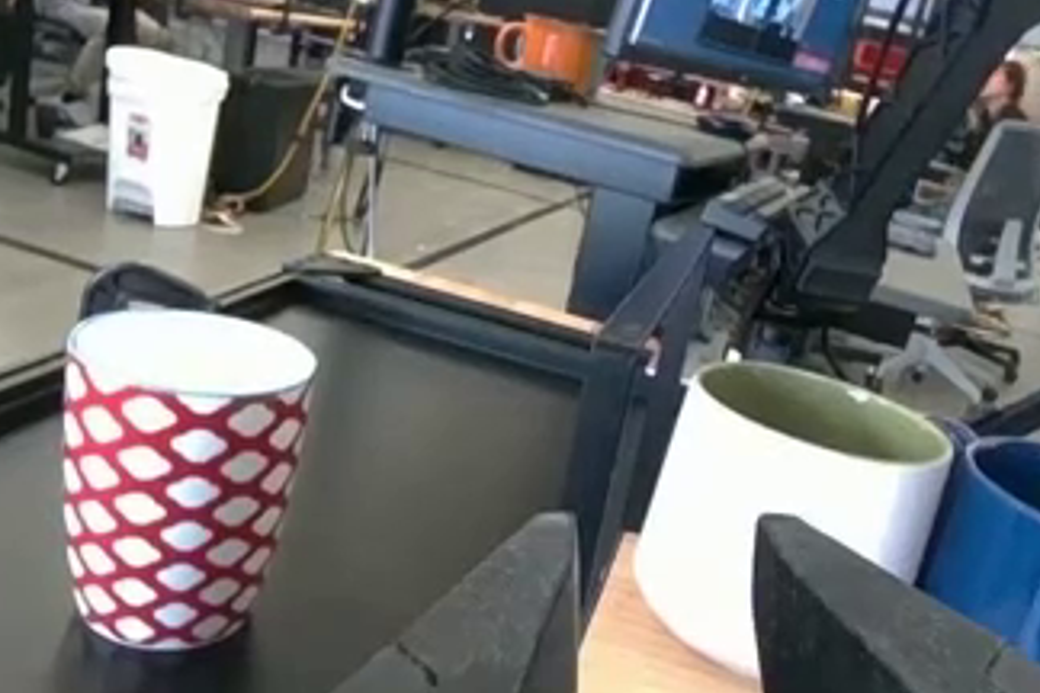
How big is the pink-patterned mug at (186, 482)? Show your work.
Real size: about 12.7 cm
Endpoints: (180, 651), (193, 311)
Apparent size = sqrt((193 - 180)^2 + (651 - 311)^2) = 340 px
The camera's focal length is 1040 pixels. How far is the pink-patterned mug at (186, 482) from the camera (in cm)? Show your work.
Depth = focal length * real size / apparent size = 1040 * 12.7 / 340 = 38.8 cm
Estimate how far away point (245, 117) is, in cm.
394.7
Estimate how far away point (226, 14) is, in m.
4.307
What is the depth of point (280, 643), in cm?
41.0
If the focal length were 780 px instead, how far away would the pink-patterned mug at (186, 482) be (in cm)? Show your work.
Depth = focal length * real size / apparent size = 780 * 12.7 / 340 = 29.1 cm
